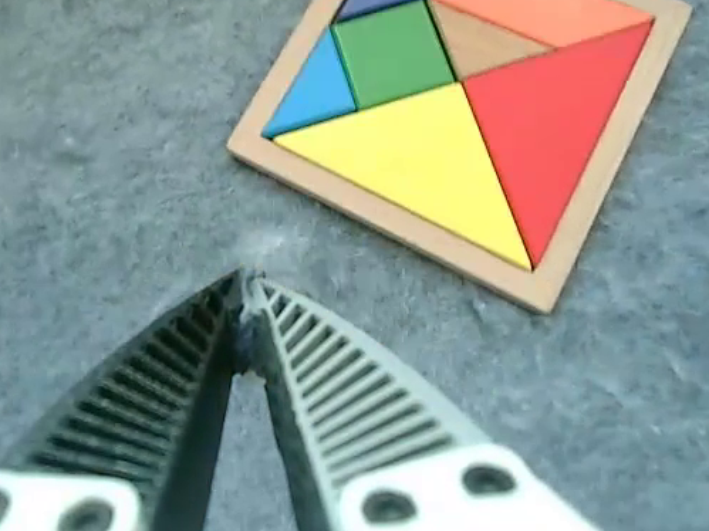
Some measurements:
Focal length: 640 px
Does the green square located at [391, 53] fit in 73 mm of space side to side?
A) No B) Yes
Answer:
B
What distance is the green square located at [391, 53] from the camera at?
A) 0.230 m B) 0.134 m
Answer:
A
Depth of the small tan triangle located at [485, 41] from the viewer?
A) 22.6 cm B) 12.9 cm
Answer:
A
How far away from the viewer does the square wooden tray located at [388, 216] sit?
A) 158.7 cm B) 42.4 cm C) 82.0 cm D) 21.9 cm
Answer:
D
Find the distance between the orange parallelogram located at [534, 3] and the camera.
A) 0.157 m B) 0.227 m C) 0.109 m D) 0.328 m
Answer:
B
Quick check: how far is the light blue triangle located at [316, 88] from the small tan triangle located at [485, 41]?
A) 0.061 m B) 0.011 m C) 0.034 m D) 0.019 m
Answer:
A
